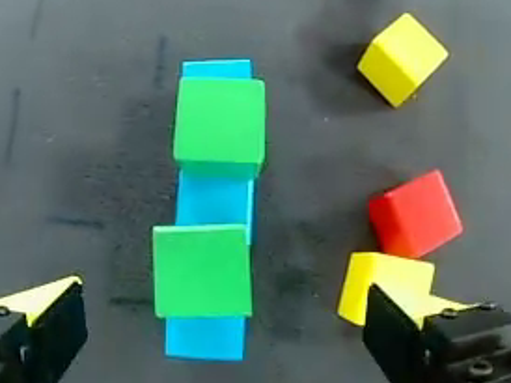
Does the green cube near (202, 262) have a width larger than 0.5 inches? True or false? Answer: True
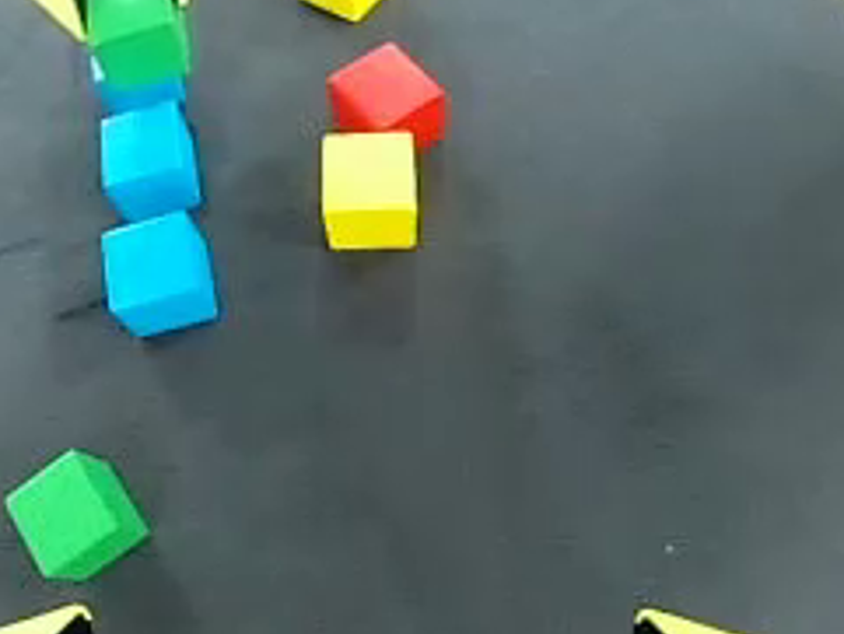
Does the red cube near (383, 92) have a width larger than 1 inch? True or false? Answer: True
